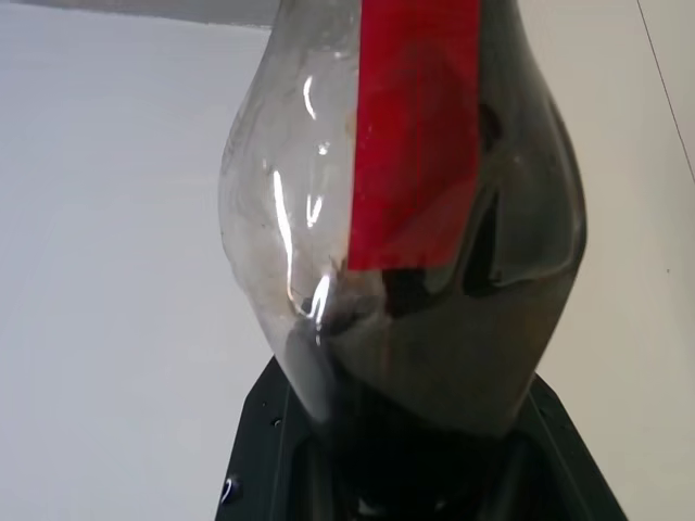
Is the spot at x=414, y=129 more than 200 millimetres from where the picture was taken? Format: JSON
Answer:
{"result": false}
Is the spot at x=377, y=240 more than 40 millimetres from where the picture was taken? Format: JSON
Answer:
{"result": true}
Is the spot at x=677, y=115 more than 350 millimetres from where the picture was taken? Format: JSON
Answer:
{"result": false}
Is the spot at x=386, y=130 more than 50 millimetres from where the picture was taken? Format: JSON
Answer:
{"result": true}
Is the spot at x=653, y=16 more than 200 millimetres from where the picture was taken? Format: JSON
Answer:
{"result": true}
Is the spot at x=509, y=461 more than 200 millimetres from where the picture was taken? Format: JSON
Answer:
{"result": false}
